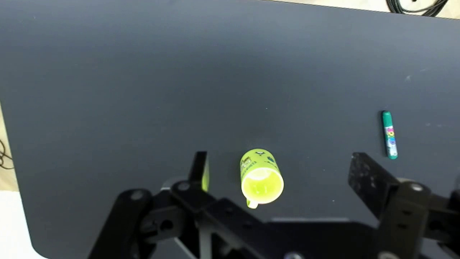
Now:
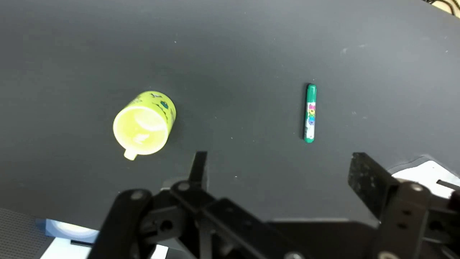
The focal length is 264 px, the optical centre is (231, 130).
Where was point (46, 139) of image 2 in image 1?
hidden
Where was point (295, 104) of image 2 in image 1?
[374, 130]
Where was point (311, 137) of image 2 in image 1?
[395, 154]
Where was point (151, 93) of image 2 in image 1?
[255, 152]
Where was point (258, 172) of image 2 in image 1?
[352, 193]
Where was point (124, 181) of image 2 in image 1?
hidden
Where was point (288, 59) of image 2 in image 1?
[361, 96]
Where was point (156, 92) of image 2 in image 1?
[257, 149]
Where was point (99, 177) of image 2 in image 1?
hidden
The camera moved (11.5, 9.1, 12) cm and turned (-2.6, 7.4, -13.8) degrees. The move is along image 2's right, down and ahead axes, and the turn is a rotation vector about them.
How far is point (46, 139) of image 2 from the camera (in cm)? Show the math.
Match in image 1: hidden, so can't triangulate
Estimated depth ≈ 53.0 cm
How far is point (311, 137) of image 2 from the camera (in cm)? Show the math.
Match in image 1: (395, 154)
Lens distortion: small
Corrected for the turn = (395, 154) rotated by (2.6, -7.4, 13.8) degrees = (342, 173)
Disparity in y = 173 − 137 = 36 px
Pixels from centre = 173 − 130 = 43 px
Depth = (focal length × move down − pixels from centre × move ahead) / disparity = (264 × 9.1 − 43 × 12) / 36 = (2402.4 − 516) / 36 = 1886.4 / 36 = 52.4 cm
